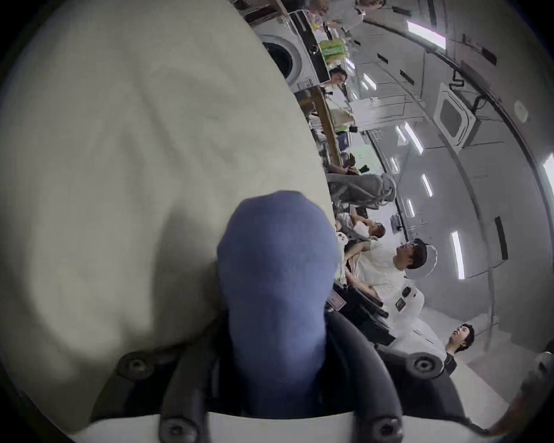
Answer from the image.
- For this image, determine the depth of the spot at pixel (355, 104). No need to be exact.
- About 509cm
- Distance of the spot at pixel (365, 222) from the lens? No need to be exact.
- About 204cm
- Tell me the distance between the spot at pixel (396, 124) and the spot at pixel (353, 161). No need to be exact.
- About 557cm
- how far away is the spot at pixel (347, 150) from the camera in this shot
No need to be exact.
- About 207cm
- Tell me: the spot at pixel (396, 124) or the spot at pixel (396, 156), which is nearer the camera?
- The spot at pixel (396, 124)
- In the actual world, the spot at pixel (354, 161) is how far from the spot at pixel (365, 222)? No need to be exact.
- About 102cm
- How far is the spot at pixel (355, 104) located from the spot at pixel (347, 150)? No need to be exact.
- About 505cm
